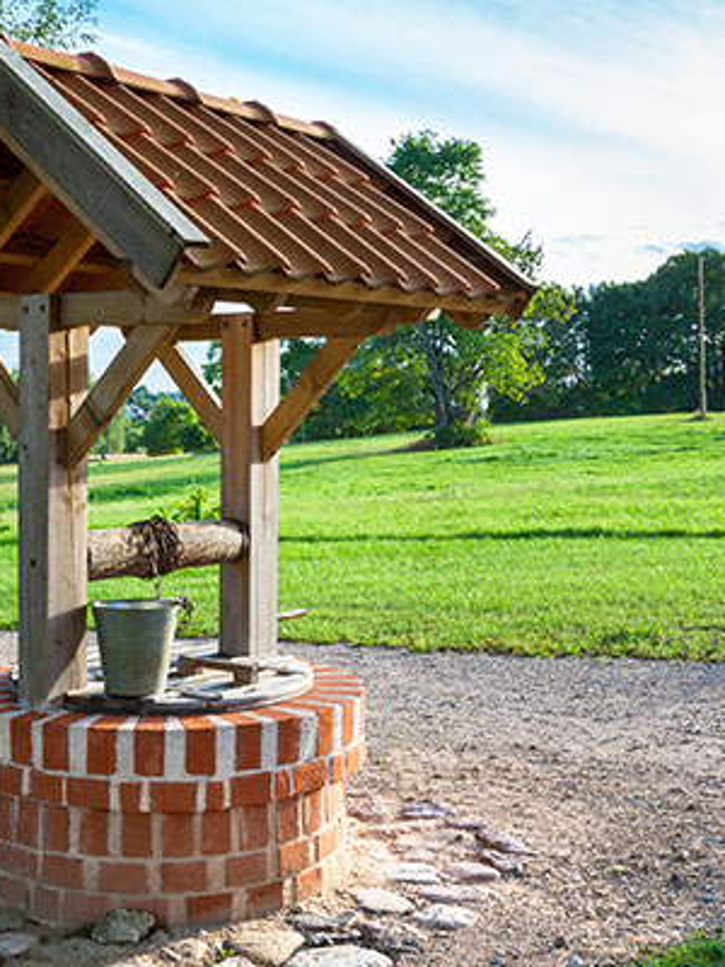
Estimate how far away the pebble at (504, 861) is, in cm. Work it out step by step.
Opposite edges: (478, 859), (525, 864)
Actual span ≈ 21.6 cm
Span in pixels = √((525 − 478)² + (864 − 859)²) = 47 px
Focal length ≈ 1220 px
Distance = focal length × actual span / span in pixels = 1220 × 21.6 / 47 = 560.7 cm
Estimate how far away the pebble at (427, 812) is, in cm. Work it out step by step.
Opposite edges: (399, 810), (454, 810)
Actual span ≈ 28.3 cm
Span in pixels = 454 − 399 = 55 px
Distance = focal length × actual span / span in pixels = 1220 × 28.3 / 55 = 627.7 cm
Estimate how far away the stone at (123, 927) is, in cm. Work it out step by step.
Opposite edges: (92, 927), (155, 927)
Actual span ≈ 24.2 cm
Span in pixels = 155 − 92 = 63 px
Distance = focal length × actual span / span in pixels = 1220 × 24.2 / 63 = 468.6 cm
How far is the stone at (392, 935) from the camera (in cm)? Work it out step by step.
Opposite edges: (361, 936), (426, 939)
Actual span ≈ 25.0 cm
Span in pixels = √((426 − 361)² + (939 − 936)²) = 65 px
Distance = focal length × actual span / span in pixels = 1220 × 25.0 / 65 = 469.2 cm
